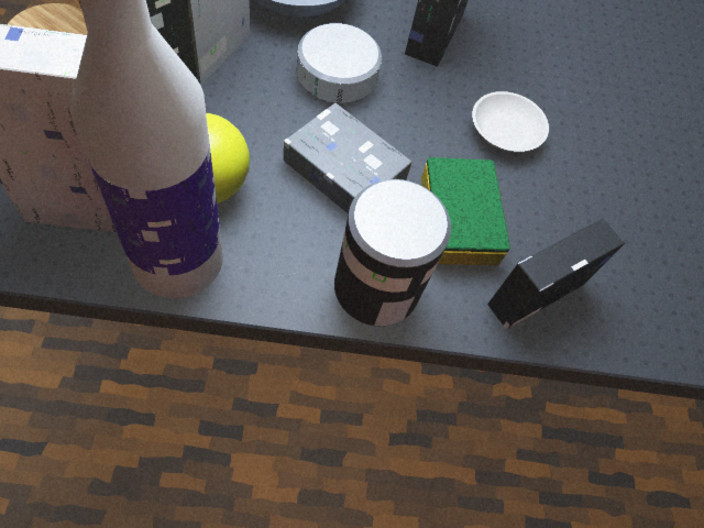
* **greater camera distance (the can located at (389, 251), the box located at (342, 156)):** the box
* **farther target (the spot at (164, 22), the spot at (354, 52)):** the spot at (354, 52)
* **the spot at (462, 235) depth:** 20.7 inches
